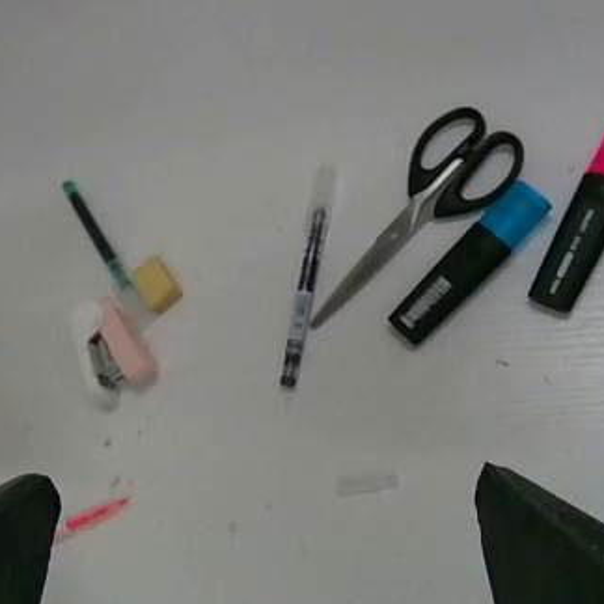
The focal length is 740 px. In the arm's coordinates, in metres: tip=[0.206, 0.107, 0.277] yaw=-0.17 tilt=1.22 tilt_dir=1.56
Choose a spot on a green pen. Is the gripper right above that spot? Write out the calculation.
Green pen: pixel (92, 233)
Where the gripper would land: (478, 570)
Error right in the image ~ -0.243 m
Error up in the image ~ 0.237 m
Image right, in the arm's axes = (cos(yaw), sin(yaw)) = (cos(-0.17), sin(-0.17)) = (0.986, -0.169)
Image up, in the arm's axes = (-sin(yaw), cos(yaw)) = (0.169, 0.986)
Move = error right * image right + error up * image up = -0.243 * (0.986, -0.169) + 0.237 * (0.169, 0.986) = (-0.200, 0.275) m
Target = tip + move = (0.206, 0.107) + (-0.200, 0.275) = (0.006, 0.382) m
Distance to move = sqrt((-0.200)**2 + 0.275**2) = 0.340 m
Lined up (within 0.02 m)? 0.340 >= 0.02, so no
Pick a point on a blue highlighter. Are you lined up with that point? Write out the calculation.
Blue highlighter: pixel (470, 263)
Where the gripper would land: (478, 570)
Error right in the image ~ 0.013 m
Error up in the image ~ 0.160 m
Image right, in the arm's axes = (cos(yaw), sin(yaw)) = (cos(-0.17), sin(-0.17)) = (0.986, -0.169)
Image up, in the arm's axes = (-sin(yaw), cos(yaw)) = (0.169, 0.986)
Move = error right * image right + error up * image up = 0.013 * (0.986, -0.169) + 0.160 * (0.169, 0.986) = (0.040, 0.156) m
Target = tip + move = (0.206, 0.107) + (0.040, 0.156) = (0.246, 0.263) m
Distance to move = sqrt(0.040**2 + 0.156**2) = 0.161 m
Lined up (within 0.02 m)? 0.161 >= 0.02, so no
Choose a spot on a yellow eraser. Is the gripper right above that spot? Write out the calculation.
Yellow eraser: pixel (155, 282)
Where the gripper would land: (478, 570)
Error right in the image ~ -0.187 m
Error up in the image ~ 0.188 m
Image right, in the arm's axes = (cos(yaw), sin(yaw)) = (cos(-0.17), sin(-0.17)) = (0.986, -0.169)
Image up, in the arm's axes = (-sin(yaw), cos(yaw)) = (0.169, 0.986)
Move = error right * image right + error up * image up = -0.187 * (0.986, -0.169) + 0.188 * (0.169, 0.986) = (-0.153, 0.217) m
Target = tip + move = (0.206, 0.107) + (-0.153, 0.217) = (0.053, 0.324) m
Distance to move = sqrt((-0.153)**2 + 0.217**2) = 0.266 m
Lined up (within 0.02 m)? 0.266 >= 0.02, so no
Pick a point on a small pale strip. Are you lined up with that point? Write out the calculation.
Small pale strip: pixel (368, 483)
Where the gripper would land: (478, 570)
Error right in the image ~ -0.055 m
Error up in the image ~ 0.048 m
Image right, in the arm's axes = (cos(yaw), sin(yaw)) = (cos(-0.17), sin(-0.17)) = (0.986, -0.169)
Image up, in the arm's axes = (-sin(yaw), cos(yaw)) = (0.169, 0.986)
Move = error right * image right + error up * image up = -0.055 * (0.986, -0.169) + 0.048 * (0.169, 0.986) = (-0.046, 0.057) m
Target = tip + move = (0.206, 0.107) + (-0.046, 0.057) = (0.160, 0.164) m
Distance to move = sqrt((-0.046)**2 + 0.057**2) = 0.073 m
Lined up (within 0.02 m)? 0.073 >= 0.02, so no
